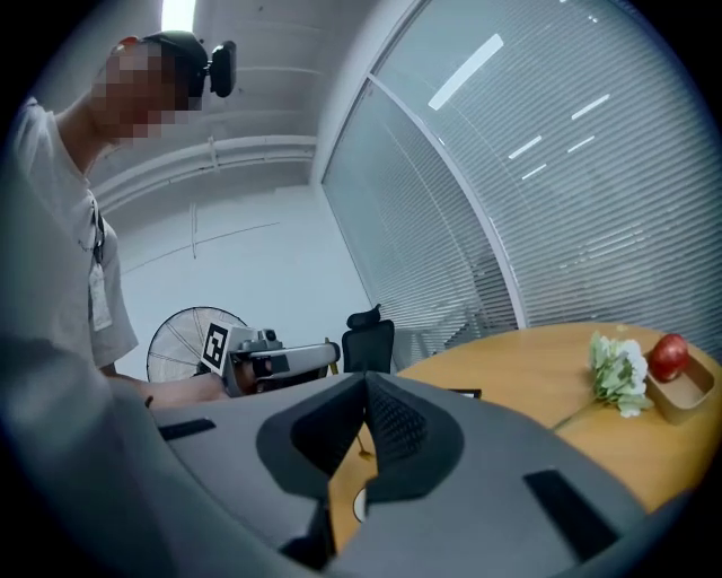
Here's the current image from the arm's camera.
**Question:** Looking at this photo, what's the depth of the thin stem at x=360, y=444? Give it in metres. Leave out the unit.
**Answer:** 0.346

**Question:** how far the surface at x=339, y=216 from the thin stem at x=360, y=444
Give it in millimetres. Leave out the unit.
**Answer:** 1608

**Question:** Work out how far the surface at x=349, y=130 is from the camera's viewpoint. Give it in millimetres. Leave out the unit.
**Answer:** 1004

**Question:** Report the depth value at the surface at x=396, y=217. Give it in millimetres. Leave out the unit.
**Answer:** 966

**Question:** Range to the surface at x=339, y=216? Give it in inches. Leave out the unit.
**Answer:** 59.7

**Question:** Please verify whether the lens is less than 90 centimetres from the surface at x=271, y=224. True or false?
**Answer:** False.

